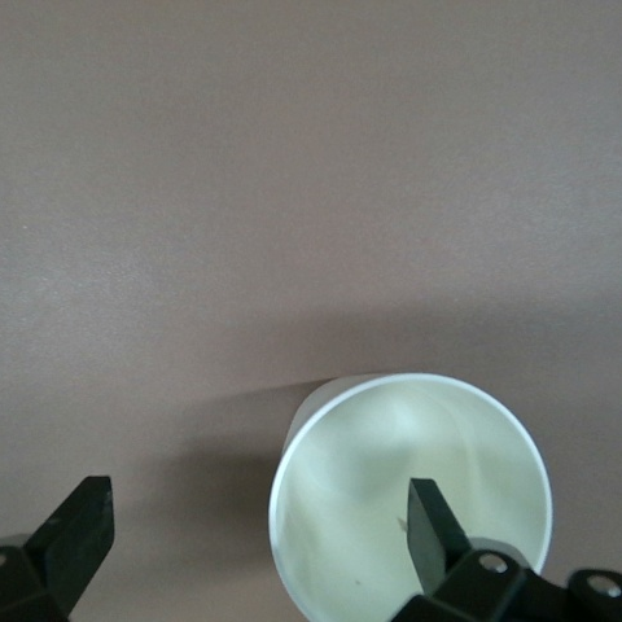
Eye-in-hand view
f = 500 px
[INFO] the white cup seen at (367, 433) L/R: Right.
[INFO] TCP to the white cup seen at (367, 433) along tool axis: 53 millimeters.
